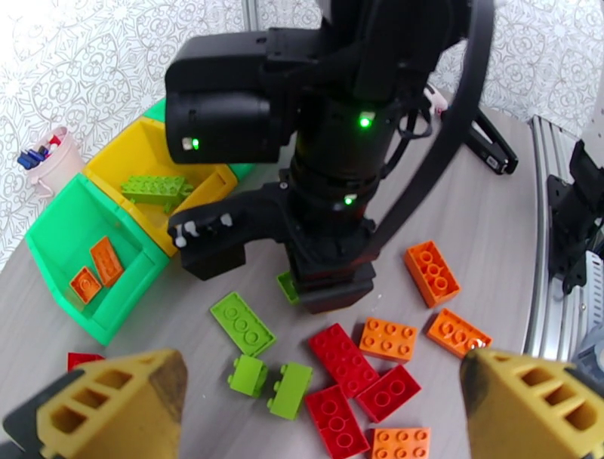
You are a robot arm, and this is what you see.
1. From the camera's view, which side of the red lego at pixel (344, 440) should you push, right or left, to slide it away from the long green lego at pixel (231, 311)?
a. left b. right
a
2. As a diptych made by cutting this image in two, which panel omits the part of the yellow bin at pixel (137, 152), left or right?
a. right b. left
a
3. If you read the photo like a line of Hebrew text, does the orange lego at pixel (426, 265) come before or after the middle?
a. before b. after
a
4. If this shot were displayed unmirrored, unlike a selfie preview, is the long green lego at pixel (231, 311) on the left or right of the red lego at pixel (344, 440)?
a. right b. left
b
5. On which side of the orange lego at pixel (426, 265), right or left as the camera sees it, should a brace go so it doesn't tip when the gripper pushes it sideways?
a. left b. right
b
